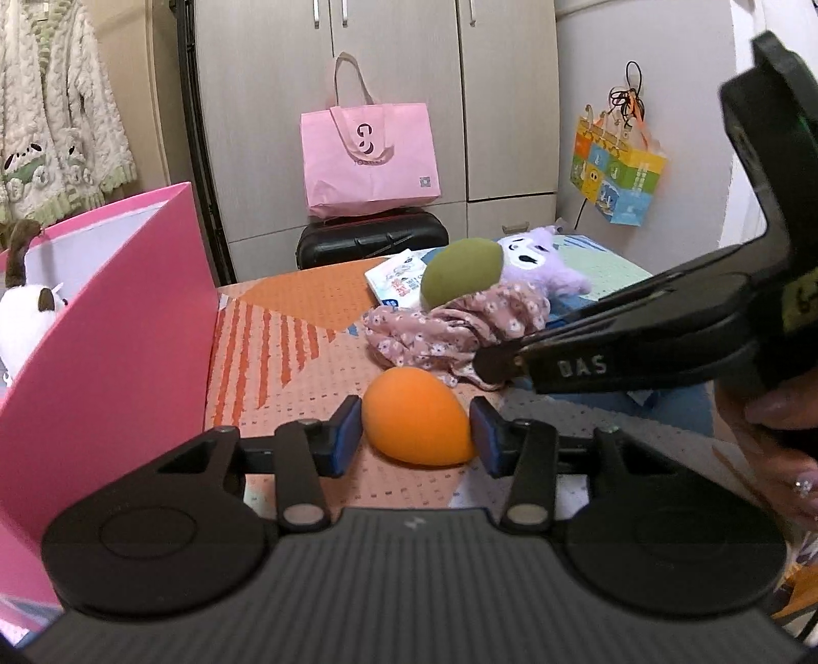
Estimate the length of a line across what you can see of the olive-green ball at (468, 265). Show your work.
Physical span: about 4.9 cm
Endpoints: (421, 283), (502, 253)
Span in pixels = sqrt((502 - 421)^2 + (283 - 253)^2) = 86 px
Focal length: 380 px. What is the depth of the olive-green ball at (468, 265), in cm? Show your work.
Distance from the camera = focal length * physical span / span in pixels = 380 * 4.9 / 86 = 21.7 cm
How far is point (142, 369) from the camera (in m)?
0.12
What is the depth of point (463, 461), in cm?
15.1
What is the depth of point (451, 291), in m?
0.21
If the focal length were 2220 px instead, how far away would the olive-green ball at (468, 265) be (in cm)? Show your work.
Distance from the camera = focal length * physical span / span in pixels = 2220 * 4.9 / 86 = 126.5 cm
